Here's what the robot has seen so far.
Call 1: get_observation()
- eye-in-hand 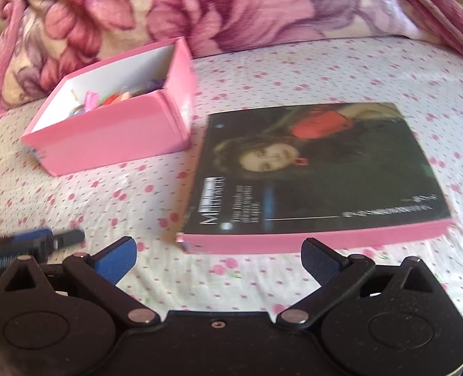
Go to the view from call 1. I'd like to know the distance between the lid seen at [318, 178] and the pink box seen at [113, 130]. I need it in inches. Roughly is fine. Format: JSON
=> {"answer_in": 10}
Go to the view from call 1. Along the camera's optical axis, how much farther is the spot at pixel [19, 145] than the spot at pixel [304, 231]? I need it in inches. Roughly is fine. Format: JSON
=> {"answer_in": 11}
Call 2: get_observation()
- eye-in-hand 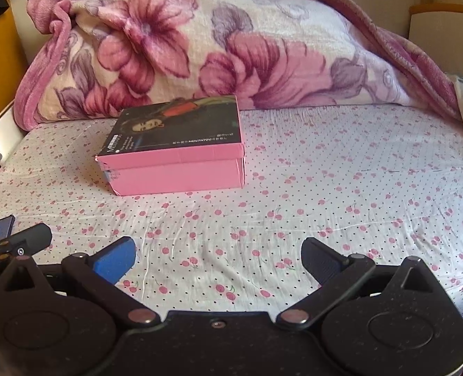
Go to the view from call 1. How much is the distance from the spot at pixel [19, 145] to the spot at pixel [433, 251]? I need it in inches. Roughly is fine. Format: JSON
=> {"answer_in": 33}
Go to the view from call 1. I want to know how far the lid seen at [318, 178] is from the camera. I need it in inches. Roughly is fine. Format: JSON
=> {"answer_in": 10}
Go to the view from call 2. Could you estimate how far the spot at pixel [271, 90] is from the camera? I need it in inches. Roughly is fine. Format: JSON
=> {"answer_in": 26}
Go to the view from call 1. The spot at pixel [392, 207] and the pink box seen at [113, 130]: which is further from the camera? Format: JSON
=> {"answer": "pink box seen at [113, 130]"}
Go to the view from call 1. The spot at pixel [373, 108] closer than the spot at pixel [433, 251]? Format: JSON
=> {"answer": false}
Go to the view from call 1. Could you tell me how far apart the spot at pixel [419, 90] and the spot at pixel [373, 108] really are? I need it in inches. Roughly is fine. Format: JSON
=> {"answer_in": 8}
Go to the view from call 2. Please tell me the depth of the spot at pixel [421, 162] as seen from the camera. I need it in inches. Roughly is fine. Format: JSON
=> {"answer_in": 20}
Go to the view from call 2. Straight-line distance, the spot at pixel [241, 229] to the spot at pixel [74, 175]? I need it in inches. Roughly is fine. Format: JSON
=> {"answer_in": 17}
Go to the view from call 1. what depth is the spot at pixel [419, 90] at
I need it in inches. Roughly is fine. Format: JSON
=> {"answer_in": 15}
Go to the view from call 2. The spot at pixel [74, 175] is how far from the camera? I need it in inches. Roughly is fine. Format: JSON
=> {"answer_in": 21}
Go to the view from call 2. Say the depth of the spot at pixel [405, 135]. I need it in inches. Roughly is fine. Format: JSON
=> {"answer_in": 23}
